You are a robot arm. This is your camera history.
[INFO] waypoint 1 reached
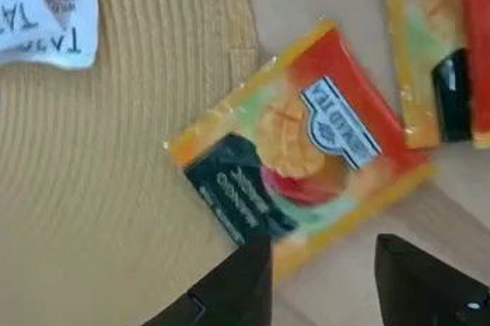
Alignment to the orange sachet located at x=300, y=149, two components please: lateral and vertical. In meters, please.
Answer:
0.006 metres left, then 0.009 metres up
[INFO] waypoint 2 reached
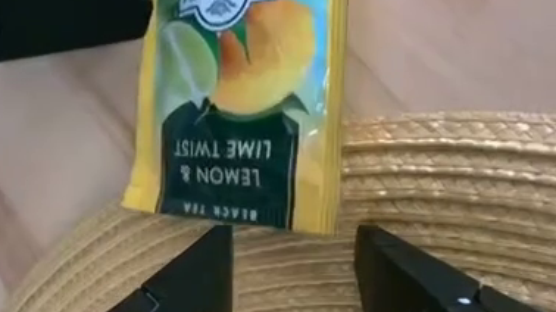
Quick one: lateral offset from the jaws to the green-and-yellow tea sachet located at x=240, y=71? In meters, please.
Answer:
0.015 metres left
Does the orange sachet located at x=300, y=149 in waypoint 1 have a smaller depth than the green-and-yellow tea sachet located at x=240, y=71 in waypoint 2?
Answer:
no
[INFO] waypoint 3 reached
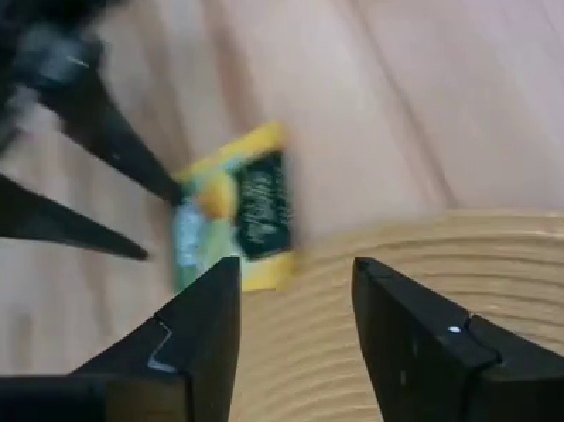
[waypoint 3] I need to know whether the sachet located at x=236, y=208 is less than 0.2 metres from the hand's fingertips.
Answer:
yes
